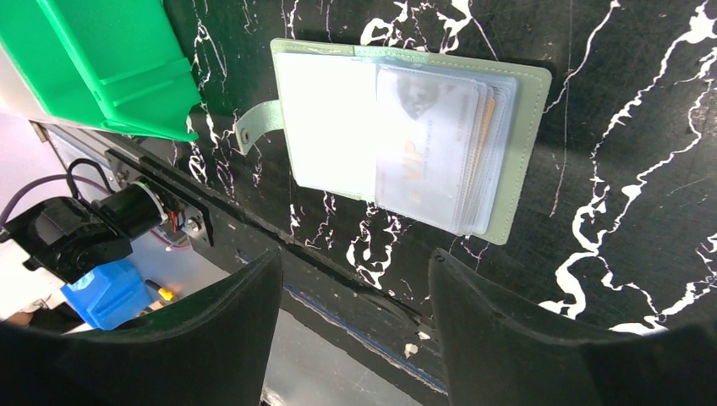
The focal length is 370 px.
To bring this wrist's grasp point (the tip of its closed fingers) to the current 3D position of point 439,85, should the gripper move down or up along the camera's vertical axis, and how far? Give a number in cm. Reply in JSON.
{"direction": "up", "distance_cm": 7.7}

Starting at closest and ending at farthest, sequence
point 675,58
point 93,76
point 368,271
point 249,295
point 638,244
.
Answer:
point 249,295 < point 675,58 < point 638,244 < point 93,76 < point 368,271

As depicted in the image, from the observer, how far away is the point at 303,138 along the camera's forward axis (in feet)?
0.820

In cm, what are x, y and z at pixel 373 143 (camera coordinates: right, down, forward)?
(0.9, -3.8, 22.1)

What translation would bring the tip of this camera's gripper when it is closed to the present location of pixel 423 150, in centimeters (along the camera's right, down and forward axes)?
(4.4, -4.9, 5.6)

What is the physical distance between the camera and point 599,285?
8.09 inches

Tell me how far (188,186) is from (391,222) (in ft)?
0.903

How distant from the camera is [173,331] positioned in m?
0.066

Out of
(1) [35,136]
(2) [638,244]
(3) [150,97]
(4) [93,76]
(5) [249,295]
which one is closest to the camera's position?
(5) [249,295]

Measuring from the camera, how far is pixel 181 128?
0.997 ft

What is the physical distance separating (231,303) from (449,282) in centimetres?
6.5

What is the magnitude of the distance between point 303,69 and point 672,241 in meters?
0.213

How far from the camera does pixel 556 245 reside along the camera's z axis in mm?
207

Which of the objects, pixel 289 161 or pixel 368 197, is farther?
pixel 289 161

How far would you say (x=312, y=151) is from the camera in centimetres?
25.3

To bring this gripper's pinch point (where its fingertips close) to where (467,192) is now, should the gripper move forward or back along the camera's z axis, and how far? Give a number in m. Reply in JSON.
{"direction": "forward", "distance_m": 0.054}

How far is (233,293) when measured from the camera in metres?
0.094

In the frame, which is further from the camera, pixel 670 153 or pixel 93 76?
pixel 93 76

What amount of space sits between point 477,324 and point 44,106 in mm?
386

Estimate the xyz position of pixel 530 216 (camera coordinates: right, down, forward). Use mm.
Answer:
(97, 6, 206)

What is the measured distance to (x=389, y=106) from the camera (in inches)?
7.91

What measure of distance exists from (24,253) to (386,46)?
404 millimetres

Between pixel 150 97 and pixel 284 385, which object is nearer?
pixel 150 97

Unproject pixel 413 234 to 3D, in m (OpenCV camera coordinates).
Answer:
(0.039, 0.020, 0.266)

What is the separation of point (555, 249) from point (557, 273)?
1.7cm

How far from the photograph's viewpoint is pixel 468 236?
0.237m

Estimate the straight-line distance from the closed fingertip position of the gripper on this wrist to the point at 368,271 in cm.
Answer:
17.7
